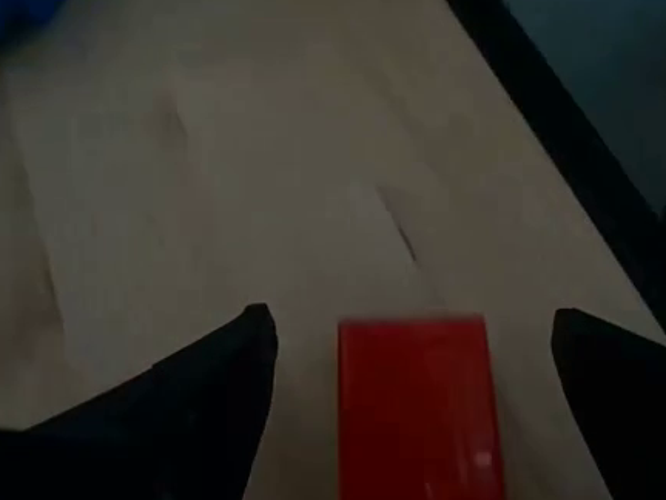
Input: How far the fingers are from the red block near (418, 412)? Roughly is fine.
Output: 20 millimetres
